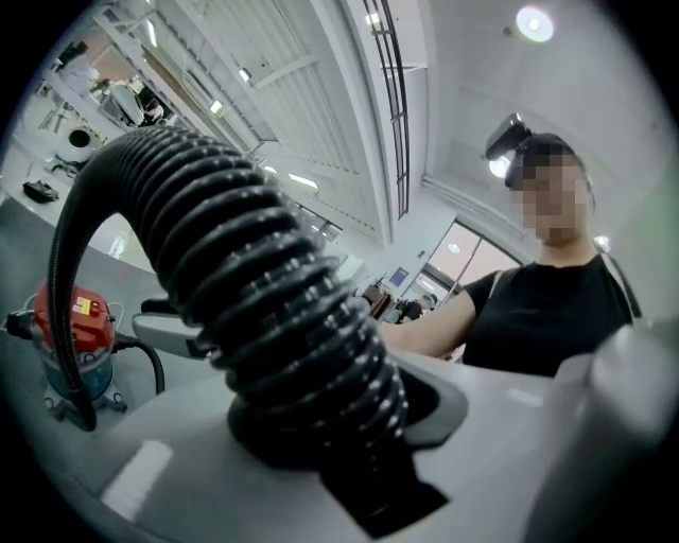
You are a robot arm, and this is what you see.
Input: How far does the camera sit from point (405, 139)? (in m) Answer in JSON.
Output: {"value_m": 2.32}
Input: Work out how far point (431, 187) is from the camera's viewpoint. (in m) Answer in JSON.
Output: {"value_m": 3.98}
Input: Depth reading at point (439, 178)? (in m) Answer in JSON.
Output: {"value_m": 3.74}
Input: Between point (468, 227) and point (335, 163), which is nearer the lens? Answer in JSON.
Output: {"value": "point (335, 163)"}
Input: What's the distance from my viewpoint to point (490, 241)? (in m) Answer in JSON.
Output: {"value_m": 3.45}
